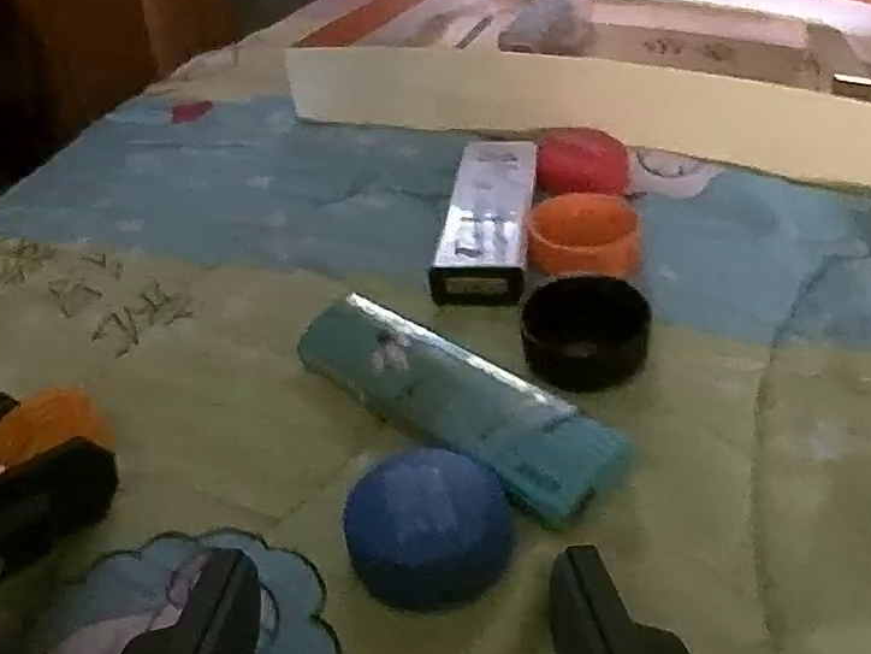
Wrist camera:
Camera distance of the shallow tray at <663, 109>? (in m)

0.228 metres.

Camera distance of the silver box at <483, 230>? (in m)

0.199 metres.

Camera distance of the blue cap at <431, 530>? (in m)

0.124 metres.

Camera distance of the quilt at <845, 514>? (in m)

0.126 metres.

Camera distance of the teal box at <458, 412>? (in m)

0.149 metres.

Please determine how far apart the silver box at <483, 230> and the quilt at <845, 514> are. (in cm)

Just about 11.9 centimetres.

